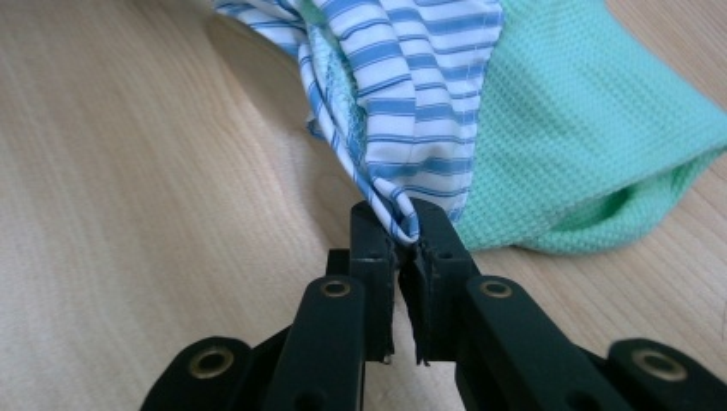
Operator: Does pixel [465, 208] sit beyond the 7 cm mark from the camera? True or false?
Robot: true
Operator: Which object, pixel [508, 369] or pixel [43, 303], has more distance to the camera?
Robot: pixel [43, 303]
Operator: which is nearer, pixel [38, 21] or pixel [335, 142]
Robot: pixel [335, 142]
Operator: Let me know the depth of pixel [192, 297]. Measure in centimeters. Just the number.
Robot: 11.1
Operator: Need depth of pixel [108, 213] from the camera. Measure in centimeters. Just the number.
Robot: 11.5
